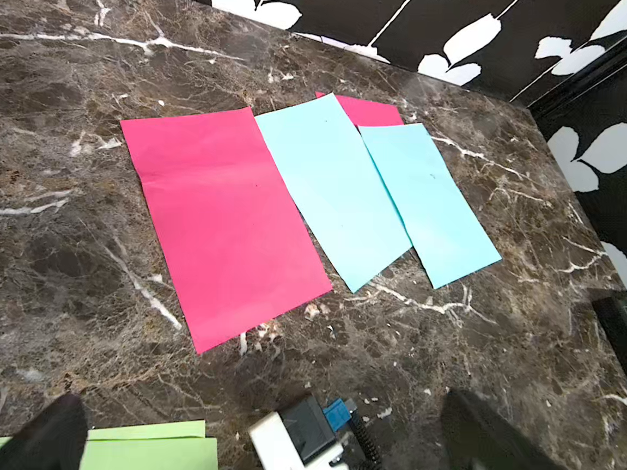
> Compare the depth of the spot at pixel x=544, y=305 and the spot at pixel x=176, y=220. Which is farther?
spot at pixel x=544, y=305
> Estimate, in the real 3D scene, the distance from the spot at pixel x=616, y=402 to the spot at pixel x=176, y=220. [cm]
58.7
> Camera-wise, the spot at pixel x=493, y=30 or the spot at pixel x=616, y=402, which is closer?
spot at pixel x=616, y=402
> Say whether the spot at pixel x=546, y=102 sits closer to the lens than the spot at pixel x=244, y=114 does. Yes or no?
No
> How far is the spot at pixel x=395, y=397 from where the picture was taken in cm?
36.5
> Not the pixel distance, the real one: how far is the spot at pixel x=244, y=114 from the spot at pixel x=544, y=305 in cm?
46.5
